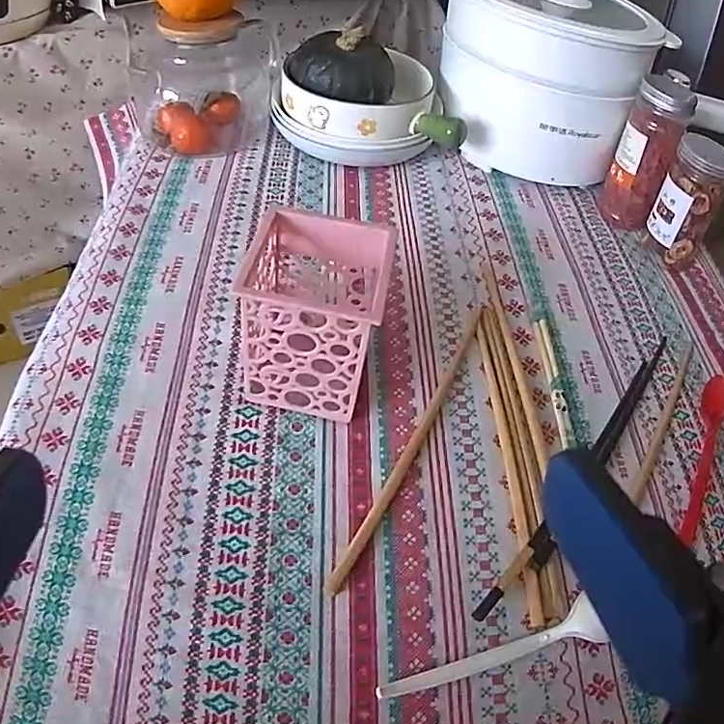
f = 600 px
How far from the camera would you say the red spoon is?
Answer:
~35.7 centimetres
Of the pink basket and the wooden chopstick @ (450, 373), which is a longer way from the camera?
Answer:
the wooden chopstick
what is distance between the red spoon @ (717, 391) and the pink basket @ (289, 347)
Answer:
~32.7 centimetres
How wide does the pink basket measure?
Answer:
~6.9 centimetres
